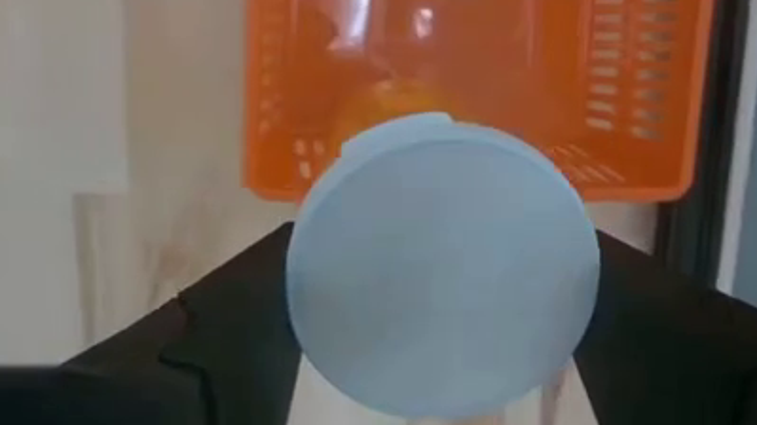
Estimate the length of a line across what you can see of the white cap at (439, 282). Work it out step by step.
True size ≈ 5.0 cm
Edges: (402, 415), (483, 127)
Size in pixels = √((483 − 402)² + (415 − 127)²) = 299 px
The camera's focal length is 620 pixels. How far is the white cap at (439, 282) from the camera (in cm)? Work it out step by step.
Depth = focal length × true size ÷ size in pixels = 620 × 5.0 ÷ 299 = 10.4 cm
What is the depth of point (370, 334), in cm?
9.9
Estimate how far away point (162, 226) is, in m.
0.24
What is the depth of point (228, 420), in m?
0.07
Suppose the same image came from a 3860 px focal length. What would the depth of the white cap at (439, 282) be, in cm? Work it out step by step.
Depth = focal length × true size ÷ size in pixels = 3860 × 5.0 ÷ 299 = 64.5 cm
